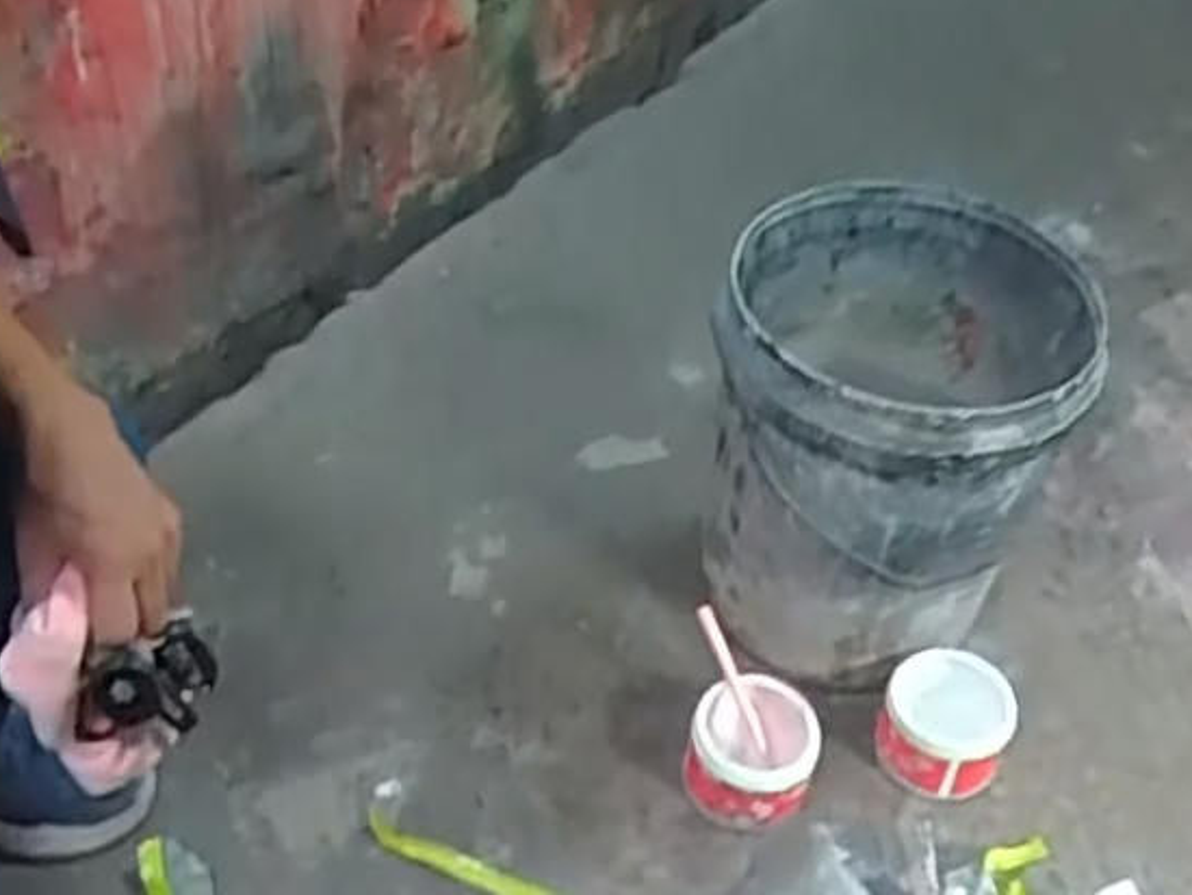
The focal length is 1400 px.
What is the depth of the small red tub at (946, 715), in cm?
125.0
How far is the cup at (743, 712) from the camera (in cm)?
121.4
